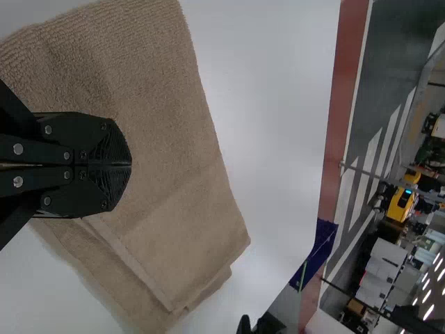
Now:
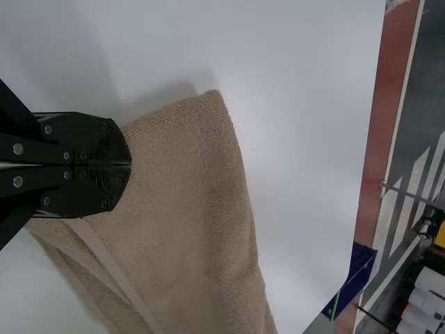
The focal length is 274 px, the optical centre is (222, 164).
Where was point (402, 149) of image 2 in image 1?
[358, 131]
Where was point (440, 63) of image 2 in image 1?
[389, 50]
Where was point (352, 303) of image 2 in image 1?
[316, 275]
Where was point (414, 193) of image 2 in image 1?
[369, 170]
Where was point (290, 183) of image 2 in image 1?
[262, 158]
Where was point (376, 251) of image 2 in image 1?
[337, 225]
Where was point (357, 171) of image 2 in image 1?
[320, 147]
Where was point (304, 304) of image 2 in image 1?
[276, 271]
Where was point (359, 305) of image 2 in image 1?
[323, 277]
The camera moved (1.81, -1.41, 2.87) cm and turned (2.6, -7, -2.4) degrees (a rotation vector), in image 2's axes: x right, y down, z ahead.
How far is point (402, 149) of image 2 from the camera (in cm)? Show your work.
Match in image 1: (358, 131)
Lens distortion: small
Corrected for the turn = (358, 131) rotated by (-2.6, 7, 2.4) degrees = (403, 148)
Disparity in x = 403 - 402 = 1 px, too small to triangulate
Estimated depth ≈ 340.6 cm
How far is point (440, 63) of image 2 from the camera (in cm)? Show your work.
Match in image 1: (389, 50)
Lens distortion: small
Corrected for the turn = (389, 50) rotated by (-2.6, 7, 2.4) degrees = (440, 63)
Disparity in x = 440 - 440 = 0 px, too small to triangulate
Estimated depth ≈ 315.9 cm
